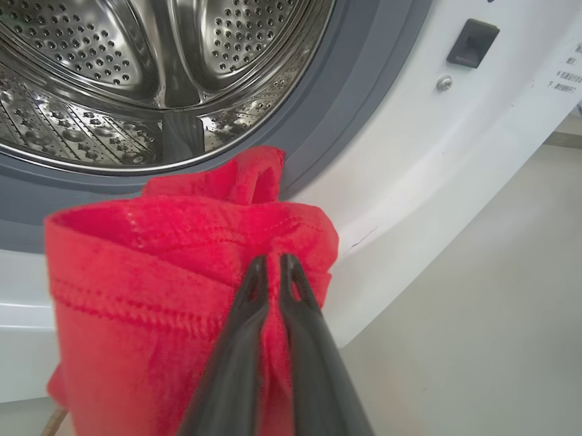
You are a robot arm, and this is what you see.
### What's the distance to the spot at (369, 42) from the camera position?
A) 0.27 meters B) 0.13 meters
B)

### What's the distance to the spot at (517, 149) from the camera position?
A) 0.18 meters B) 0.26 meters
A)

### What's the distance to the spot at (26, 195) from the camera position?
A) 0.67 meters B) 0.44 meters C) 0.19 meters D) 0.29 meters
C)

### What's the distance to the spot at (369, 69) from the camera position?
A) 0.14 meters B) 0.31 meters C) 0.67 meters
A)

### What's the distance to the spot at (414, 363) from the camera position?
A) 1.02 meters B) 0.51 meters
B)

### What's the distance to the spot at (533, 133) from the camera position?
A) 0.32 meters B) 0.17 meters
B)

### Camera-to-spot at (387, 109) range?
A) 0.16 meters B) 0.11 meters
A)

